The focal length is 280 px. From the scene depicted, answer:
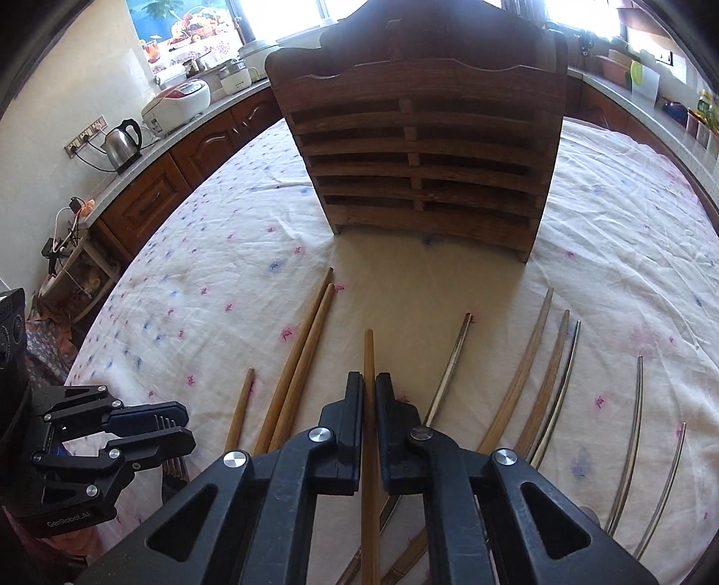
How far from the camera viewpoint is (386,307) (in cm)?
15.4

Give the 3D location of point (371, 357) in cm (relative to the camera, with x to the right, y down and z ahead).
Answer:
(0.3, 2.3, 13.0)

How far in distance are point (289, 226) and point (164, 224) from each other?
0.25m

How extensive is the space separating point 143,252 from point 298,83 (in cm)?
32.0

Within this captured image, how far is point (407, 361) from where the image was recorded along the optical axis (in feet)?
0.44

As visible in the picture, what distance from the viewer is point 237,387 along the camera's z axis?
14.3 centimetres

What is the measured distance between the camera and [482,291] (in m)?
0.15

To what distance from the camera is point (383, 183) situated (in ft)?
0.49

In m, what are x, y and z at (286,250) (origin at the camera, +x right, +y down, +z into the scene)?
(-0.059, -0.043, 0.198)

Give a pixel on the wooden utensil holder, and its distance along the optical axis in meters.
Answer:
(423, 149), 0.120 meters

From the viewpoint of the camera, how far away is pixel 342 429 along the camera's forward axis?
82 mm

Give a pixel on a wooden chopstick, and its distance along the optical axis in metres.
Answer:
(369, 356), 0.130 metres

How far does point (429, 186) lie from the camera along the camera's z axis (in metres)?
0.14

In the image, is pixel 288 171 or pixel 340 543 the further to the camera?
pixel 288 171

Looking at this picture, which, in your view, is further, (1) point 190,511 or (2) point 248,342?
(2) point 248,342

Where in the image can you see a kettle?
(122,144)

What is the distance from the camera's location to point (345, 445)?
76 millimetres

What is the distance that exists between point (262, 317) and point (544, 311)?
16.9 centimetres

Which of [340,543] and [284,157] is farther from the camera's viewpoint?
[284,157]

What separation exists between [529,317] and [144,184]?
1112mm
